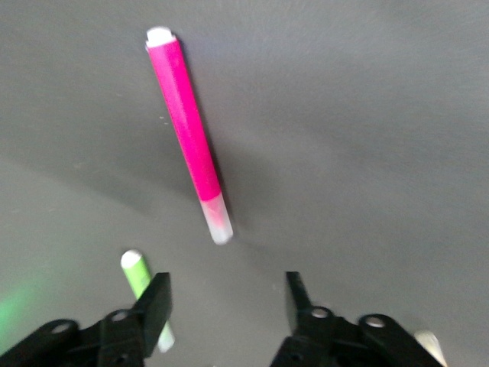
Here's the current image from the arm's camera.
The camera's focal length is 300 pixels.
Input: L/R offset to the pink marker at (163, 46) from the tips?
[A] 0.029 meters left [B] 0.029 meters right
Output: A
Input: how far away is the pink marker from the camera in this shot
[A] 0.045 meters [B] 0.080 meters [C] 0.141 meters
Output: C
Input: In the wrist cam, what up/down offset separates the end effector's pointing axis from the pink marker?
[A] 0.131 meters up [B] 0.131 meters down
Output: A
